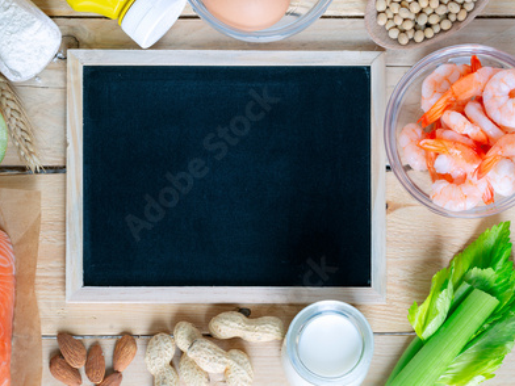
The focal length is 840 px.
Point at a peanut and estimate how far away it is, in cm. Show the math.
Position in the image: (246, 327)
Edges: (209, 324), (284, 330)
Span in pixels = sqrt((284 - 209)^2 + (330 - 324)^2) = 75 px
Actual span ≈ 4.6 cm
Depth = focal length * actual span / span in pixels = 840 * 4.6 / 75 = 51.5 cm
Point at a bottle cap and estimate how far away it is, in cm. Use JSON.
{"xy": [153, 12], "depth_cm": 49.5}
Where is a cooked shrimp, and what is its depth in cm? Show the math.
Position in the image: (460, 93)
Edges: (421, 122), (498, 68)
Span in pixels = sqrt((498 - 421)^2 + (122 - 68)^2) = 94 px
Actual span ≈ 5.4 cm
Depth = focal length * actual span / span in pixels = 840 * 5.4 / 94 = 48.3 cm
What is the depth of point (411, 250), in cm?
52.8
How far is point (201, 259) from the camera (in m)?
0.525
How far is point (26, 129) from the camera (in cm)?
52.1
